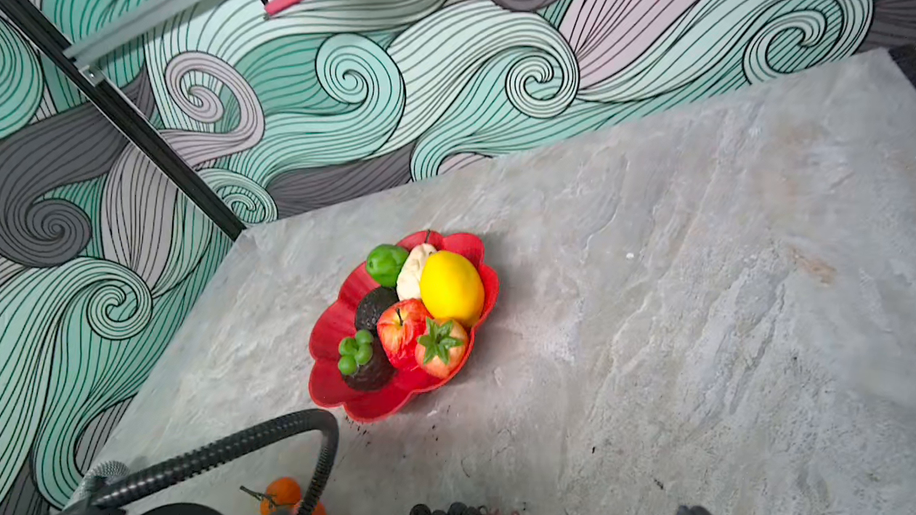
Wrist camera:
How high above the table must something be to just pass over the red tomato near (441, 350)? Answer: 3.0 inches
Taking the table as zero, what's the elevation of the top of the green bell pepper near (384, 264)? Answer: 3.2 inches
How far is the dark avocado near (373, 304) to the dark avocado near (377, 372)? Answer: 3.3 inches
